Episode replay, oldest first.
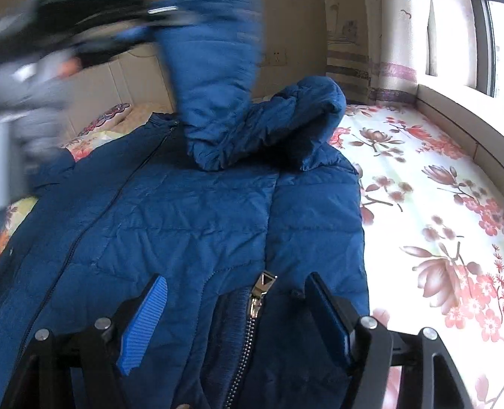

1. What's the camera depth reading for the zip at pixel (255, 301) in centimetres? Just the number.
12.5
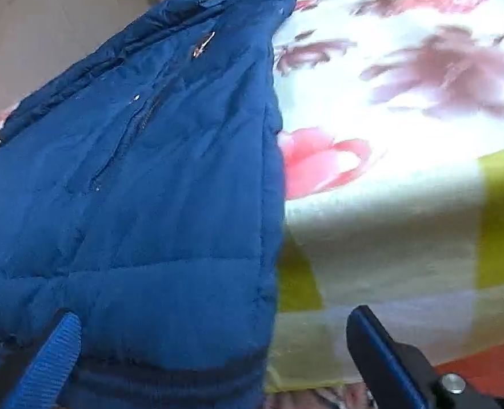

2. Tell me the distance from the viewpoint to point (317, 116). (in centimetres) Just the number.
13.6
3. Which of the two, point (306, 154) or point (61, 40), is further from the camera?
point (61, 40)
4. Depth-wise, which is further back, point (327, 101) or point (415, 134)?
point (327, 101)
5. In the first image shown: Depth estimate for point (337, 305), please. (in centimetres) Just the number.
8.5
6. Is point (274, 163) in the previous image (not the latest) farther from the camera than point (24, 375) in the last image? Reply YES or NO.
YES.
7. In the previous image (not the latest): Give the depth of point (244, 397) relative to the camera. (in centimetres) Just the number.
8.4
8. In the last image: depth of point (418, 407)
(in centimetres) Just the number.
6.3
